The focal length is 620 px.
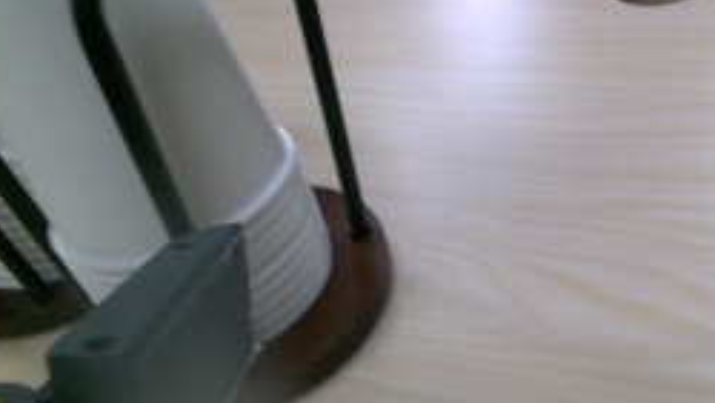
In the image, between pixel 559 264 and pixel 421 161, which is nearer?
pixel 559 264

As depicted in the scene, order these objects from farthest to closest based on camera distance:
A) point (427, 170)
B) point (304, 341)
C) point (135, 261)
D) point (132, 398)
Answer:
point (427, 170) → point (304, 341) → point (135, 261) → point (132, 398)

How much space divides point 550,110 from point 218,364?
0.237 m

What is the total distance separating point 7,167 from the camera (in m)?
0.190

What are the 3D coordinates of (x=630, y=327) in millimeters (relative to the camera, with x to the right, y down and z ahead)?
(83, 38, 179)

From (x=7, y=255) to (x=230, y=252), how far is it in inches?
6.75

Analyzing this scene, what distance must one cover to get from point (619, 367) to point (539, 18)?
0.864ft

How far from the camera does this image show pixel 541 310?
193mm

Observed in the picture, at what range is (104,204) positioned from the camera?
164 mm

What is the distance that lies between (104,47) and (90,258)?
0.069 meters

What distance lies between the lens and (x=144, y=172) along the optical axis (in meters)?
0.146

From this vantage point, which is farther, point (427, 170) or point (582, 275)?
point (427, 170)

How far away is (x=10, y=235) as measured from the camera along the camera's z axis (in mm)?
234

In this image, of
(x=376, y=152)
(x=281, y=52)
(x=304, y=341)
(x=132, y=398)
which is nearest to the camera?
(x=132, y=398)

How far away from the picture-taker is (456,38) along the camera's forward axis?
37.9cm

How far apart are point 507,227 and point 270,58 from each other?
9.43 inches

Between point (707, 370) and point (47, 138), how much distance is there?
181 millimetres

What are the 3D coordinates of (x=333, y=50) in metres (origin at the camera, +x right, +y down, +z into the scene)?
(-0.014, -0.096, 0.404)

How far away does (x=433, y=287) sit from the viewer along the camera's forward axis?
21.3 cm

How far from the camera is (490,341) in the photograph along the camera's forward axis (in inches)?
7.41

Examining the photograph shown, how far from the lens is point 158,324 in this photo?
0.242 ft

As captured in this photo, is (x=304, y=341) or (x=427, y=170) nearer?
(x=304, y=341)

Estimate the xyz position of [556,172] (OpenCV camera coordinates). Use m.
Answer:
(0.082, -0.012, 0.248)
